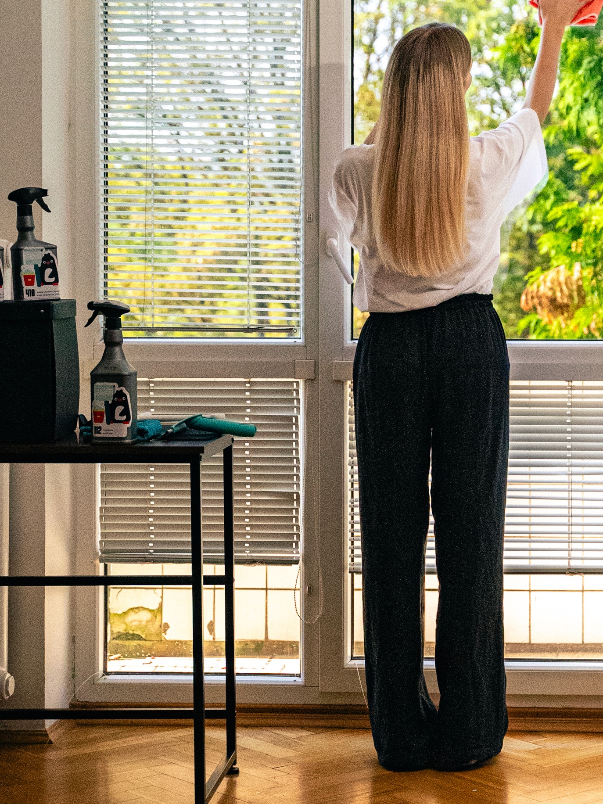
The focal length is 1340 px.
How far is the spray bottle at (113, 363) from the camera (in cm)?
279.9
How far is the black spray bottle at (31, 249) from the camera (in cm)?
296.3
